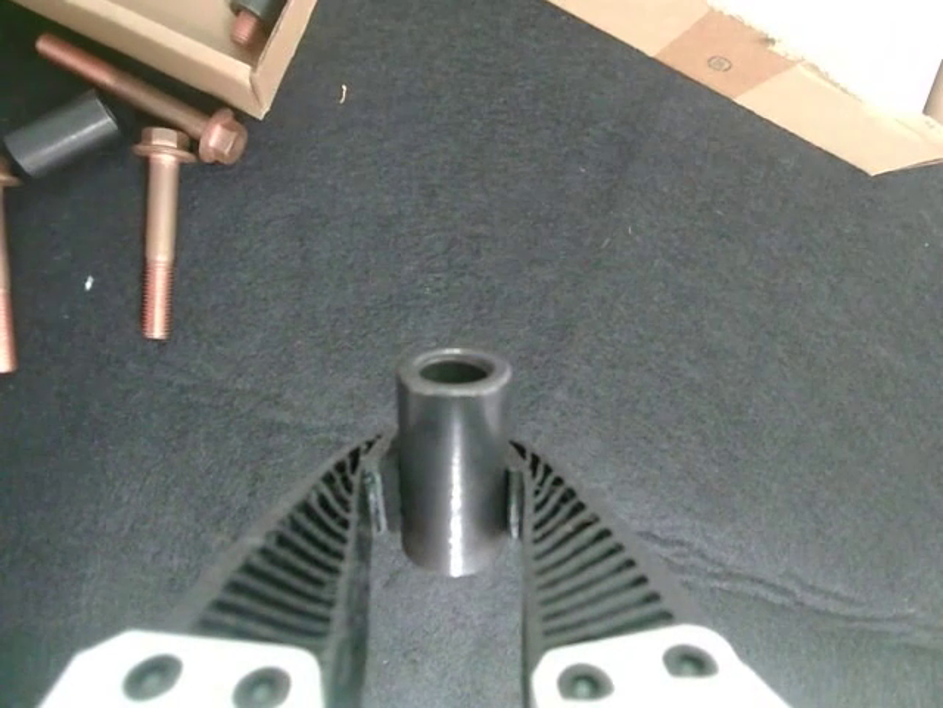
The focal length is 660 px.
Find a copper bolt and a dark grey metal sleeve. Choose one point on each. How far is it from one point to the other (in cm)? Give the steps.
Copper bolt: pixel (165, 146), depth ≈ 23.2 cm
Dark grey metal sleeve: pixel (77, 129), depth ≈ 22.6 cm
Gap in the image plane ≈ 2.8 cm
Depth gap = 23.2 - 22.6 = 0.6 cm
Straight-line distance = sqrt(gap in the image plane^2 + depth gap^2) = sqrt(2.8^2 + 0.6^2) = 2.9 cm
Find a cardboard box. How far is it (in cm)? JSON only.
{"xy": [179, 37], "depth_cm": 20.9}
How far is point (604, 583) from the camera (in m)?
0.089
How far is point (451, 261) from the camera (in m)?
0.270
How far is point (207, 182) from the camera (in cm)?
24.9
